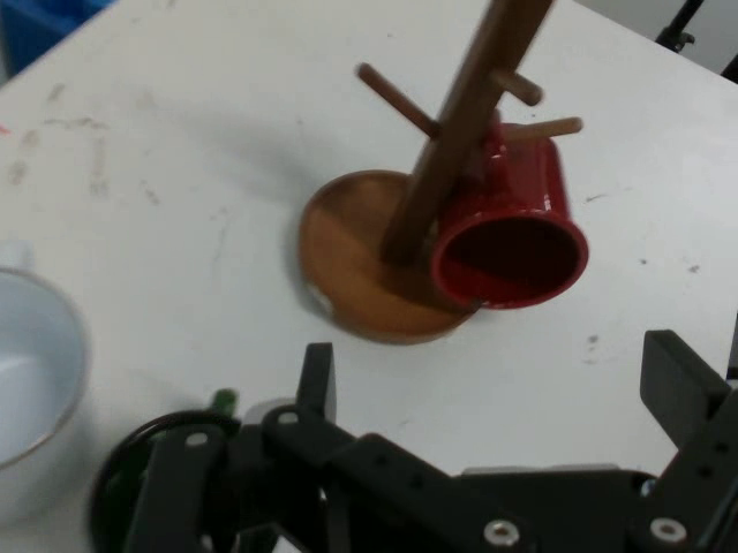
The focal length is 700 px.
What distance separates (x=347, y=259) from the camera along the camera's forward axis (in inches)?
19.28

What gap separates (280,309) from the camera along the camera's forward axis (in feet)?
1.562

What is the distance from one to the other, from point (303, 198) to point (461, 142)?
6.76 inches

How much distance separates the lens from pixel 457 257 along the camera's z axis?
472 mm

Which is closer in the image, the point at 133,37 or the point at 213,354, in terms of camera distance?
the point at 213,354

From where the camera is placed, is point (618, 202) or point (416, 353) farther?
point (618, 202)

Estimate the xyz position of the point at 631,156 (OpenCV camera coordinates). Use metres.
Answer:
(0.244, -0.112, 0.657)

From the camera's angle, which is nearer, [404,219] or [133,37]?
[404,219]

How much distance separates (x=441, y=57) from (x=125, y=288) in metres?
0.376

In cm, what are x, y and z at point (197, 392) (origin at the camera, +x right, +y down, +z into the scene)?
(-10.6, 7.2, 43.3)

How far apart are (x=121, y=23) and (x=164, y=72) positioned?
0.064 m

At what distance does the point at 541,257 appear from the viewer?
1.526 ft

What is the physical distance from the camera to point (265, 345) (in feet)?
1.506

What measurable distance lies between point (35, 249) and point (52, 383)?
136 mm

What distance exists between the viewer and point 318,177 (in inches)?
21.48

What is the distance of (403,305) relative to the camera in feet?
1.574

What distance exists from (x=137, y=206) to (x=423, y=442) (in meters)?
0.256

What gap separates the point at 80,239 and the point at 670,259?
46.5cm

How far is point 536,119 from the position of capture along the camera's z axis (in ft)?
2.138

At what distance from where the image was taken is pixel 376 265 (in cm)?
49.3

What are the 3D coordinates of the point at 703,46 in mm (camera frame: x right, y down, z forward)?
(499, -343, 1052)
